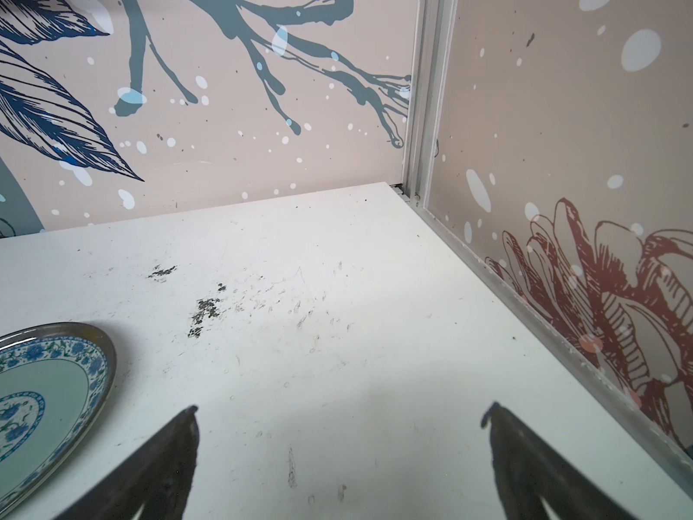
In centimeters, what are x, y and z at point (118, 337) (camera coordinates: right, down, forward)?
(-20.3, 6.4, 25.8)

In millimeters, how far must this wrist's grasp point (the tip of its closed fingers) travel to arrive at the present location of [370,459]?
114

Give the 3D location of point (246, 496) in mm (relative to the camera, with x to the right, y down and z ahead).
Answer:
(-59, 129, 172)

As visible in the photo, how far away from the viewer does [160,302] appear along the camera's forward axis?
29.1cm

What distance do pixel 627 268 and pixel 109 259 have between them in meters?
0.524

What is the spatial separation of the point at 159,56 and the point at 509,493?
49.3 cm

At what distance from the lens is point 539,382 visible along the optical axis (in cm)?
22.4

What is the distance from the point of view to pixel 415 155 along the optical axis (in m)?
0.489

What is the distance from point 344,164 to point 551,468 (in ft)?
1.544

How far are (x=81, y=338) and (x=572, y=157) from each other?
45.0cm

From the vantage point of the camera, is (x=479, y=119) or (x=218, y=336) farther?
(x=479, y=119)

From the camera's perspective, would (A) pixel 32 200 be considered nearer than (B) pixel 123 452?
No

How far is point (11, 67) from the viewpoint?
0.326 m

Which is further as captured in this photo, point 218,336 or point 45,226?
point 45,226

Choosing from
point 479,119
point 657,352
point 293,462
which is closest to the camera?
point 293,462

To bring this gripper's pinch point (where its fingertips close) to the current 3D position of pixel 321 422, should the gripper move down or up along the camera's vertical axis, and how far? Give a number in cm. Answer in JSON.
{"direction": "down", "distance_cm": 5.6}

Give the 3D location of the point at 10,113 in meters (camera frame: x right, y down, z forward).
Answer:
(-0.405, -0.164, 0.344)

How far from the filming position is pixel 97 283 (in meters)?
0.314

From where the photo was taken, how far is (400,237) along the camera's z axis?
14.89 inches

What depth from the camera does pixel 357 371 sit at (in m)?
0.234

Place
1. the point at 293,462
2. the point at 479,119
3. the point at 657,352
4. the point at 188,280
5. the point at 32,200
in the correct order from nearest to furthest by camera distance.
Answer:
the point at 293,462 → the point at 657,352 → the point at 188,280 → the point at 479,119 → the point at 32,200

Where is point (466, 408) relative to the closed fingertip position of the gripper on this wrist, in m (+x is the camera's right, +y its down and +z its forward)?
(0.086, 0.049, 0.114)

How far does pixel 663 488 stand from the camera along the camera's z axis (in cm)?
17.3

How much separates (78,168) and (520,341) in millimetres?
563

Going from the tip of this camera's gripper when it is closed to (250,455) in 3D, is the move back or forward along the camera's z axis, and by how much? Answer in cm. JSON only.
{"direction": "forward", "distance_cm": 9.2}

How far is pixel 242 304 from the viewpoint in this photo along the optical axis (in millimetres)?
290

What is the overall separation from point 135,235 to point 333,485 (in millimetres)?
383
